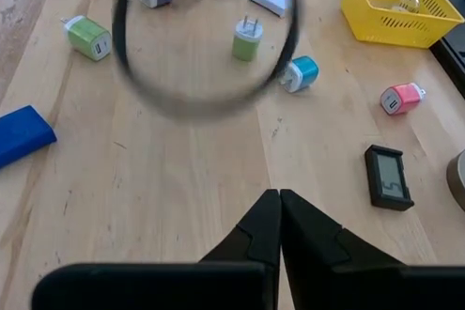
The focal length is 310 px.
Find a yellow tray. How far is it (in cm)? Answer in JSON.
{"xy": [381, 25], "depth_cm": 42.2}
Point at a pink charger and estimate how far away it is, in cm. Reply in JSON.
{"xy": [402, 96], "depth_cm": 34.4}
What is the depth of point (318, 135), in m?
0.322
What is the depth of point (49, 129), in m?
0.244
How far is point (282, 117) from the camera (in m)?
0.326
